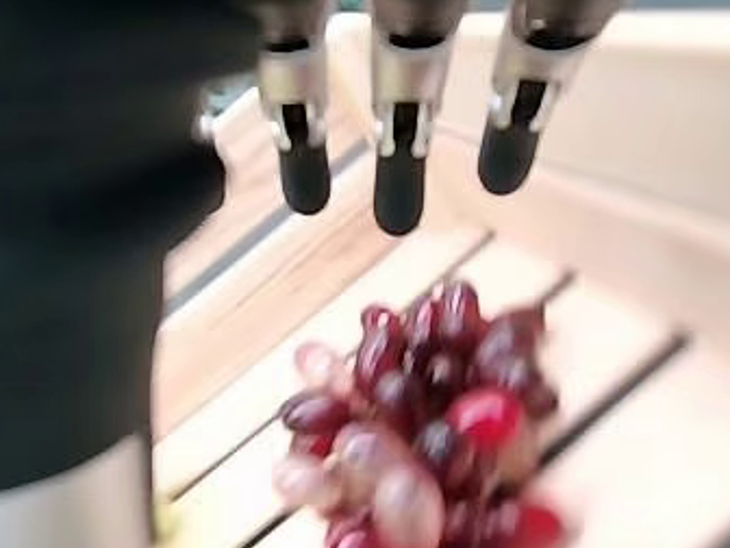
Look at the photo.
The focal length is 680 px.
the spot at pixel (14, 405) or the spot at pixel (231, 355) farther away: The spot at pixel (231, 355).
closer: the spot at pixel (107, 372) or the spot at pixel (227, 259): The spot at pixel (107, 372).
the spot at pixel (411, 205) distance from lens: 18.4 centimetres.
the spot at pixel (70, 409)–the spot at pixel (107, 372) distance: 0.5 centimetres.
